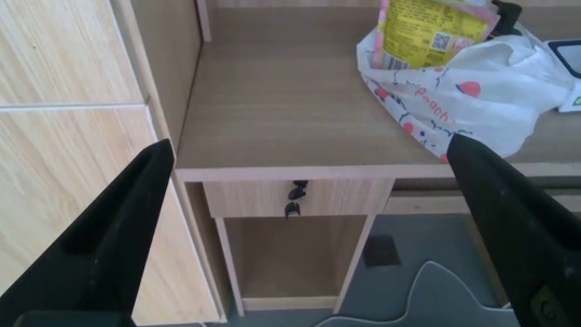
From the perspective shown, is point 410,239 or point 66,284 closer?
point 66,284

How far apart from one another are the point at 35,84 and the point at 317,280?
0.786m

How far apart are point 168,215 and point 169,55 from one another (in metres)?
0.238

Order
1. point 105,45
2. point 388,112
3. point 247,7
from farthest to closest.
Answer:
point 247,7, point 388,112, point 105,45

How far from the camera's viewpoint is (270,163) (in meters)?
0.475

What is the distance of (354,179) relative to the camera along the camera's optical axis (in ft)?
1.710

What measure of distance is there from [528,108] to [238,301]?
74.5 centimetres

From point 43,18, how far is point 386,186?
46.2 cm

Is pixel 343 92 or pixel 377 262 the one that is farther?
pixel 377 262

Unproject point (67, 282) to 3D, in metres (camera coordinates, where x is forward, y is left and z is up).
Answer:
(0.071, 0.046, -0.025)

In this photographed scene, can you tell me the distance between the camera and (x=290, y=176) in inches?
18.90

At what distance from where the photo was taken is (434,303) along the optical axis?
103.7 centimetres

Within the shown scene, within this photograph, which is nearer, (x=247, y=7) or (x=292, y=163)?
(x=292, y=163)

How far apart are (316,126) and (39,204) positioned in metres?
0.419

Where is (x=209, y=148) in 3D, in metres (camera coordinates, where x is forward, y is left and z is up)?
(0.488, 0.113, 0.020)

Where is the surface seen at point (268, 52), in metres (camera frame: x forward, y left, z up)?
(0.639, 0.039, 0.200)

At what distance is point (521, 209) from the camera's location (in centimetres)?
9.1

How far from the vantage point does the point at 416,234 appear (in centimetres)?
115.9

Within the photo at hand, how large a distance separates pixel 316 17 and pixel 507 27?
0.344 m

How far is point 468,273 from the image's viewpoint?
3.579 ft

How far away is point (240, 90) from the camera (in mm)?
571

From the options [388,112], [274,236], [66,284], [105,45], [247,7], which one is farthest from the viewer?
[274,236]

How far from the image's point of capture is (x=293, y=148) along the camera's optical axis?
49.5cm
